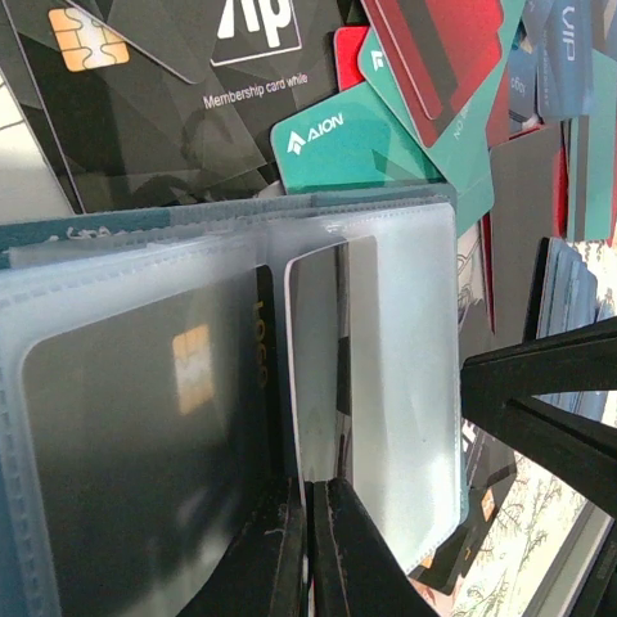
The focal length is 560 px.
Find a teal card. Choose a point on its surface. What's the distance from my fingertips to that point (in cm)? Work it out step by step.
Where the fingertips would meet: at (310, 508), depth ≈ 9.5 cm
Teal card: at (343, 147), depth ≈ 12.5 cm
Forward = object depth - fingertip depth = 12.5 - 9.5 = 3.0 cm
Right of the fingertips ≈ 0.8 cm
Down from the fingertips ≈ -7.0 cm
Total distance = sqrt(forward^2 + right^2 + down^2) = sqrt(3.0^2 + 0.8^2 + (-7.0)^2) = 7.7 cm
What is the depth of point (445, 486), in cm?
15.2
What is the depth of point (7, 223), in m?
0.078
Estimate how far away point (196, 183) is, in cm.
9.9
